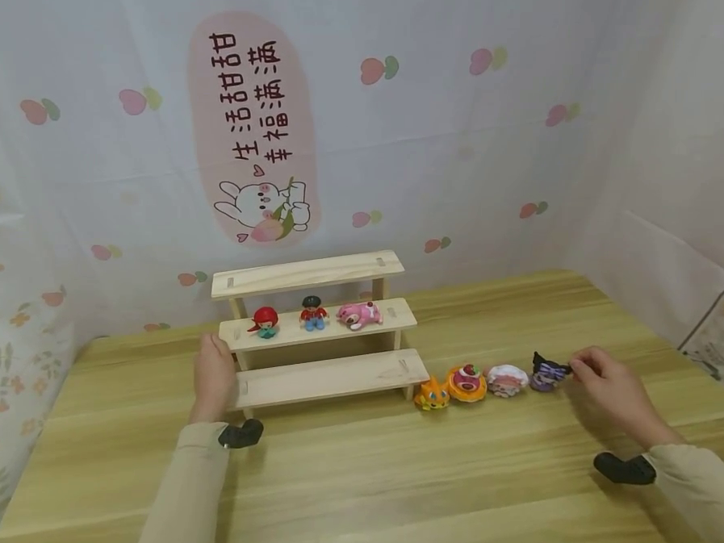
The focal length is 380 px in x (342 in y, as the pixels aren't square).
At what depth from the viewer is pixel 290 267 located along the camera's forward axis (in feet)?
1.980

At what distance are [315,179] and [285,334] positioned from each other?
0.867ft

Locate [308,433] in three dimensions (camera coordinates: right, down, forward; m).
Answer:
(-0.077, 0.259, 0.544)

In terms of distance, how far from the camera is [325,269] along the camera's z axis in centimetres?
60.2

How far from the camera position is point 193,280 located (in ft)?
2.070

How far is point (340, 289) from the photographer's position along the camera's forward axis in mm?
760

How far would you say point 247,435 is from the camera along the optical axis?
465 mm

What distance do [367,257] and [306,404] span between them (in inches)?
10.86

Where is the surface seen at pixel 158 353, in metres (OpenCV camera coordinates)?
(-0.372, 0.168, 0.647)

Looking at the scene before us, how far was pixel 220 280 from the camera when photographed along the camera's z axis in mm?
573

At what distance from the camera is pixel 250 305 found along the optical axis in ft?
2.424

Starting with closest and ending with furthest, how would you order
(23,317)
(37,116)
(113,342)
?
1. (37,116)
2. (23,317)
3. (113,342)

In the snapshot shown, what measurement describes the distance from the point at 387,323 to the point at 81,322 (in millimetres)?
551

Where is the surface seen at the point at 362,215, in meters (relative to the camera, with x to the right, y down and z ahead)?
(0.001, -0.102, 0.628)

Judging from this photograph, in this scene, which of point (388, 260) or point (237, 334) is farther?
point (388, 260)

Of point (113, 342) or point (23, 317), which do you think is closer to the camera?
point (23, 317)

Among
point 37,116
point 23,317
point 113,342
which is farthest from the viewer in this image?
point 113,342

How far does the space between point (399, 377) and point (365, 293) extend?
0.245 m

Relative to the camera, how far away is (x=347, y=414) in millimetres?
576

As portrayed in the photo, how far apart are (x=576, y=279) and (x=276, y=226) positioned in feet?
1.969

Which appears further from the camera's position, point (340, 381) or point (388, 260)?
point (388, 260)

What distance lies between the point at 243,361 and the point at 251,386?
4.4cm

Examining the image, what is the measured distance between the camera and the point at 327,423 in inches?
22.01
